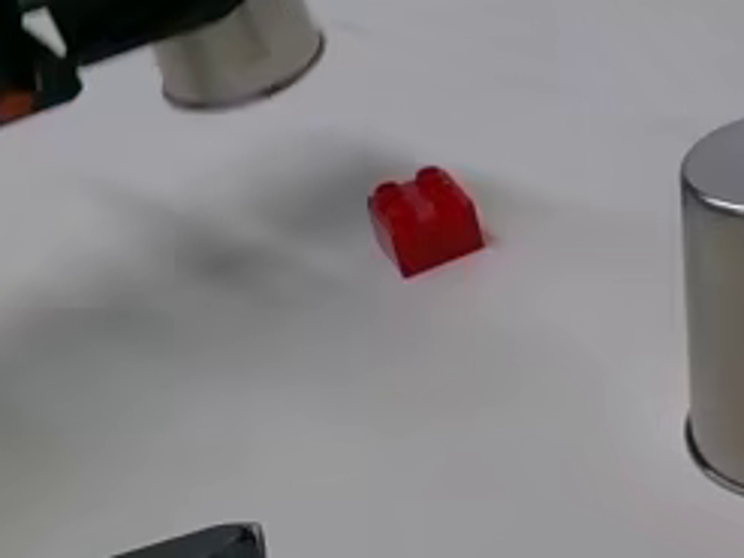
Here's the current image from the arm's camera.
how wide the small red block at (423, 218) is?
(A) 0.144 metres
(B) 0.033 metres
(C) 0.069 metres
B
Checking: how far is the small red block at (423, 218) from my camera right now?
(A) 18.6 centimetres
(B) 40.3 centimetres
B
